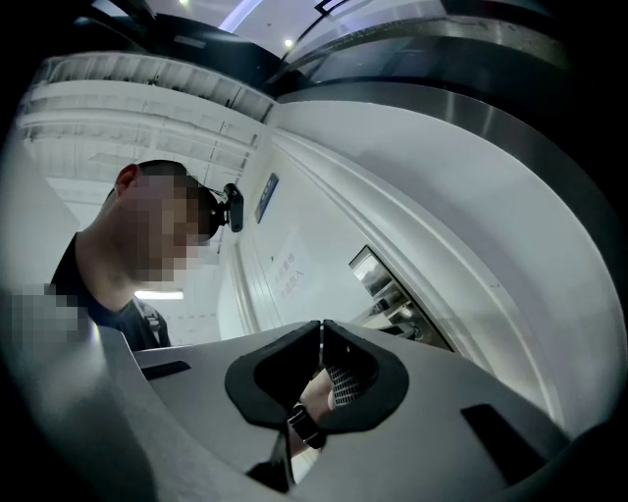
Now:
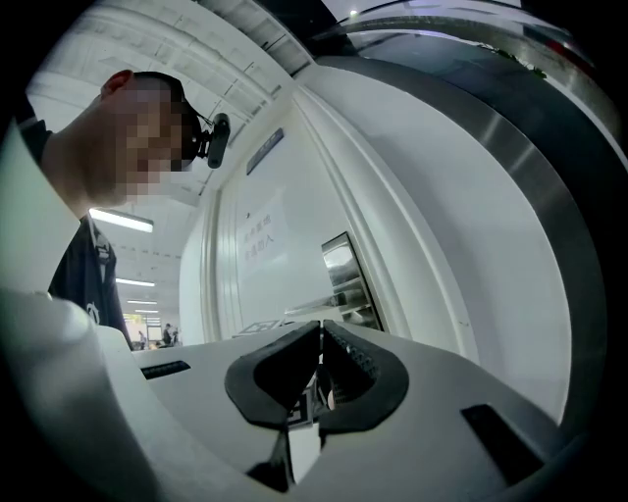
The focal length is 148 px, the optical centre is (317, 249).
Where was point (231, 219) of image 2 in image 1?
[256, 266]
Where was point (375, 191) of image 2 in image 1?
[377, 202]
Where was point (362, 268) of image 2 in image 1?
[391, 271]
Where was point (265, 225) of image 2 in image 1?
[291, 263]
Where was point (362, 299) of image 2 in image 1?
[402, 298]
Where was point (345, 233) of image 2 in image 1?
[366, 246]
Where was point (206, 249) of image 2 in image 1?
[241, 300]
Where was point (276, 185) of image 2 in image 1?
[288, 224]
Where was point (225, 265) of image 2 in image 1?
[263, 308]
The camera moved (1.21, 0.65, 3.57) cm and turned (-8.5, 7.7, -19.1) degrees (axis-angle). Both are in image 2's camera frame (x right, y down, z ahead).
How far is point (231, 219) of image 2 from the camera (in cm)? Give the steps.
Match in image 1: (256, 266)
Lens distortion: too large to triangulate
Depth by eye ≈ 70.0 cm
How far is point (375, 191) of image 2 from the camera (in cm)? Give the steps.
Match in image 1: (377, 202)
Lens distortion: small
Without the rotation = (377, 202) rotated by (8.5, -7.7, 19.1) degrees = (373, 200)
Parallax in y = 200 - 191 = 9 px, too small to triangulate
Depth by eye ≈ 23.5 cm
